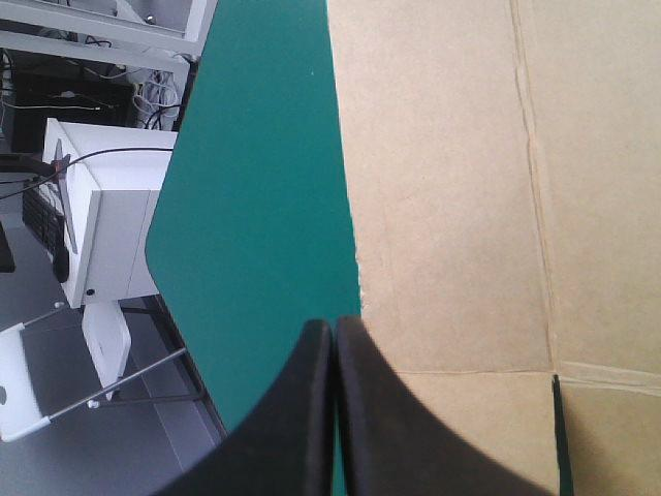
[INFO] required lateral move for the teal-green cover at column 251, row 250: left
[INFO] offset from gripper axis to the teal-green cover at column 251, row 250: 0.066 m to the left, then 0.113 m down
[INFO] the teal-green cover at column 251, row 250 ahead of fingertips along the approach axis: 0.316 m
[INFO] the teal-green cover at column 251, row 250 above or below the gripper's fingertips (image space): above
